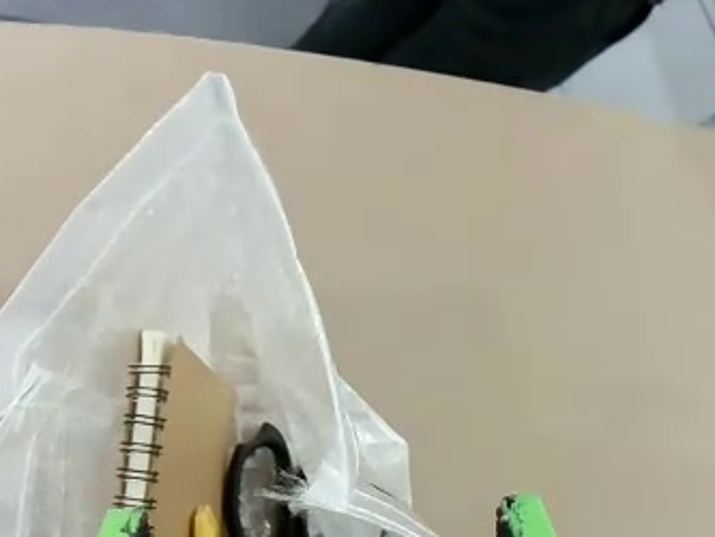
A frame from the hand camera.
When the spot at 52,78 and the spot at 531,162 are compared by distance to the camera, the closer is the spot at 52,78.
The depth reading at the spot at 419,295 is 46.8 centimetres.
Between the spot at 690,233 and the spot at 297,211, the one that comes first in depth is the spot at 297,211.
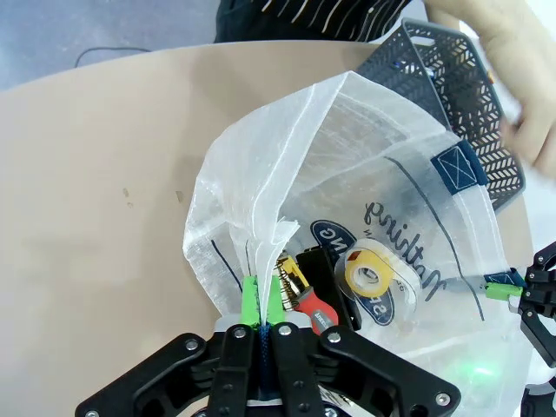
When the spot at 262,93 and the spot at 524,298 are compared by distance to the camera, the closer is the spot at 524,298.
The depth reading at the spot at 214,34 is 136.4 centimetres.
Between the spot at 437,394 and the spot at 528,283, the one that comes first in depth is the spot at 437,394.
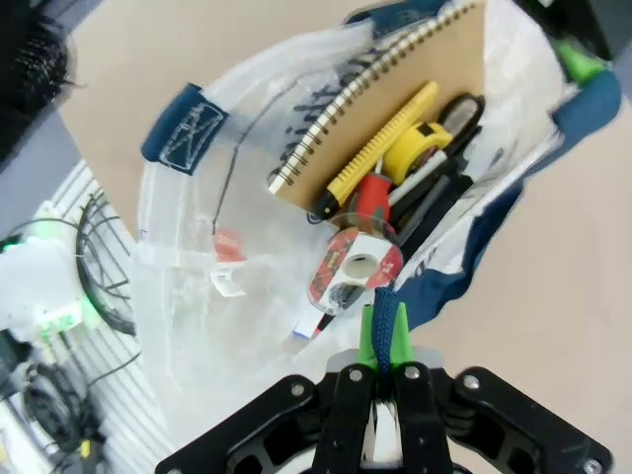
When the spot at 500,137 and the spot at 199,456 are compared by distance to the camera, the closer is the spot at 199,456.
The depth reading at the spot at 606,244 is 34.0 centimetres.
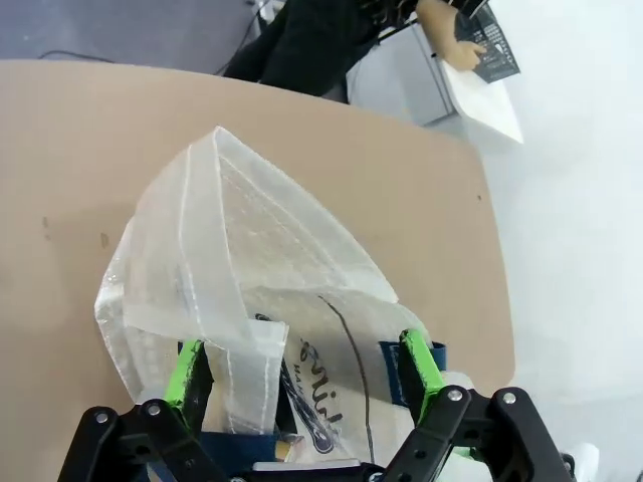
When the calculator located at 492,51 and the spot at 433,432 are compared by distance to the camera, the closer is the spot at 433,432.
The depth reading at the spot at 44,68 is 24.9 centimetres.
